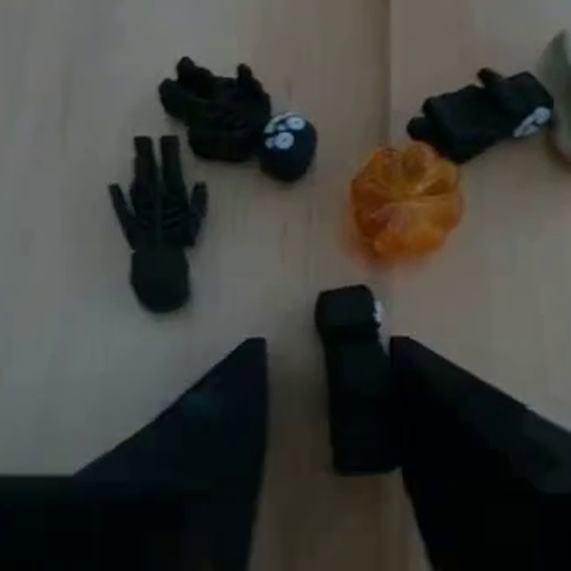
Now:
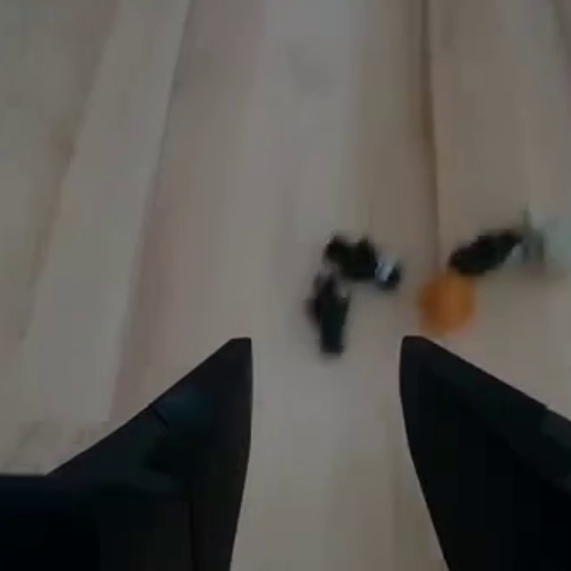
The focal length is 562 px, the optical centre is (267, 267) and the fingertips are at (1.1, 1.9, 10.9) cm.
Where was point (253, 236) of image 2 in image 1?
[15, 55]
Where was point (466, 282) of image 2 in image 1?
[445, 173]
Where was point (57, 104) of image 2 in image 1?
out of view
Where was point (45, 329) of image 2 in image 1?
out of view
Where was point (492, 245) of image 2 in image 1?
[499, 96]
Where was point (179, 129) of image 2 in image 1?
out of view
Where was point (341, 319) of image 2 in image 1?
[189, 235]
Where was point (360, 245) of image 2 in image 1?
[235, 81]
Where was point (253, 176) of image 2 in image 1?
out of view
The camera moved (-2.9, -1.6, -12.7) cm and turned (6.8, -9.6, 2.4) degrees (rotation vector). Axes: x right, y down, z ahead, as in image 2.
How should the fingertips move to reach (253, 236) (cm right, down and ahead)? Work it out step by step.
In image 1: (15, 55)
Lens distortion: small
Corrected for the turn = (15, 55) rotated by (-6.8, 9.6, -2.4) degrees = (121, 146)
Shift in x = 121 - 253 = -132 px
Pixels from centre = 121 - 267 = -146 px
Depth = (focal length * move right - pixels from centre * move ahead) / shift = (562 * (-2.9) - (-146) * (-12.7)) / (-132) = (-1629.8 - 1854.2) / (-132) = -3484 / (-132) = 26.4 cm
Right of the camera = (x - centre x) * depth / focal length = (253 - 267) * 26.4 / 562 = -0.7 cm
Down from the camera = (y - centre y) * depth / focal length = (236 - 267) * 26.4 / 562 = -1.5 cm
Offset = (right, down, depth) - fingertips = (-0.7, -1.5, 26.4) - (1.1, 1.9, 10.9) = (-1.8, -3.4, 15.5) cm
Is that point where the fingertips would close? no
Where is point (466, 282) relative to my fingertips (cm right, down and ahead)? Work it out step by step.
In image 1: (445, 173)
Lens distortion: small
Corrected for the turn = (445, 173) rotated by (-6.8, 9.6, -2.4) degrees = (549, 227)
Shift in x = 549 - 466 = 83 px
Pixels from centre = 549 - 267 = 282 px
Depth = (focal length * move right - pixels from centre * move ahead) / shift = (562 * (-2.9) - 282 * (-12.7)) / 83 = (-1629.8 - (-3581.4)) / 83 = 1951.6 / 83 = 23.5 cm
Right of the camera = (x - centre x) * depth / focal length = (466 - 267) * 23.5 / 562 = 8.3 cm
Down from the camera = (y - centre y) * depth / focal length = (282 - 267) * 23.5 / 562 = 0.6 cm
Offset = (right, down, depth) - fingertips = (8.3, 0.6, 23.5) - (1.1, 1.9, 10.9) = (7.2, -1.3, 12.6) cm
Is that point where the fingertips would close? no
